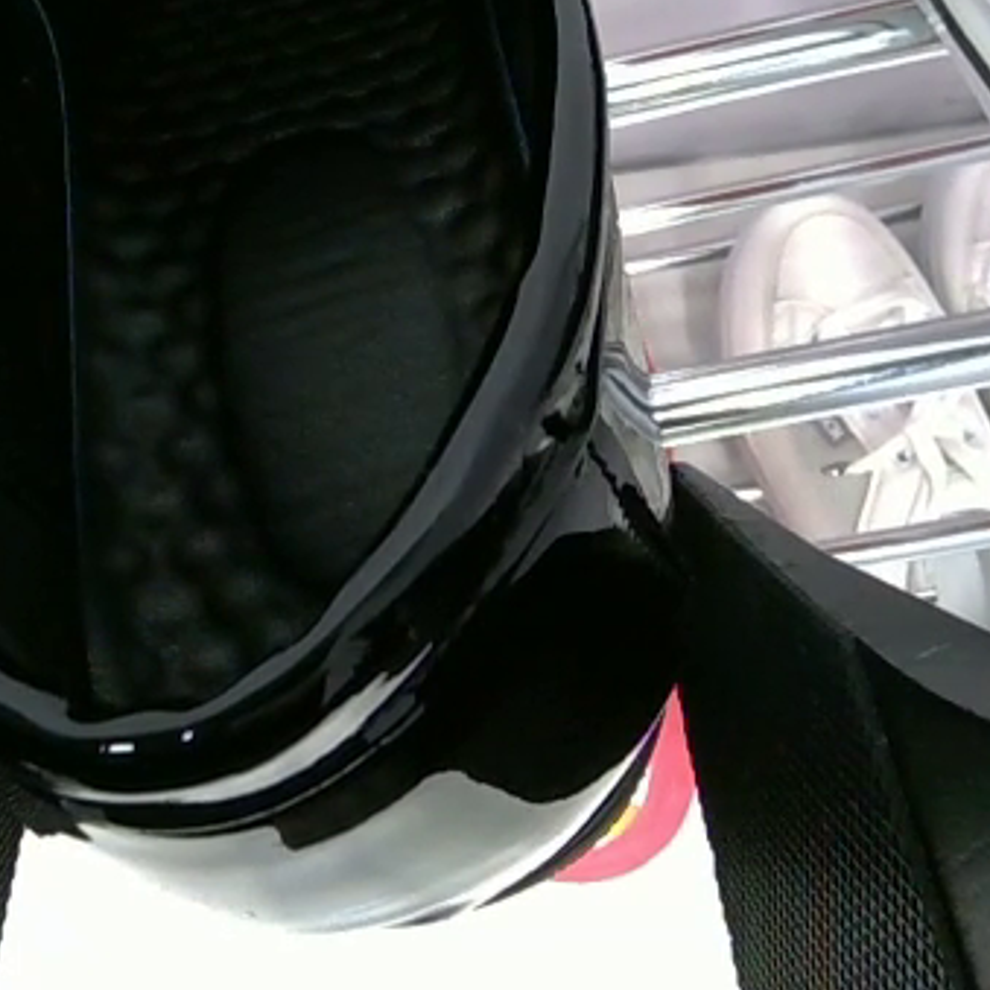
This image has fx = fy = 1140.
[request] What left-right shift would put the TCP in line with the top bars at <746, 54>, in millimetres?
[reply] Right: 66 millimetres.
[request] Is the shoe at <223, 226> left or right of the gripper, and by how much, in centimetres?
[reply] Left: 1.6 centimetres.
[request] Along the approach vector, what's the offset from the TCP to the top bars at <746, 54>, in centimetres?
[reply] About 8.3 centimetres.
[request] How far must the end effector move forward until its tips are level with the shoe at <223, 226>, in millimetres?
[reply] About 12 millimetres.
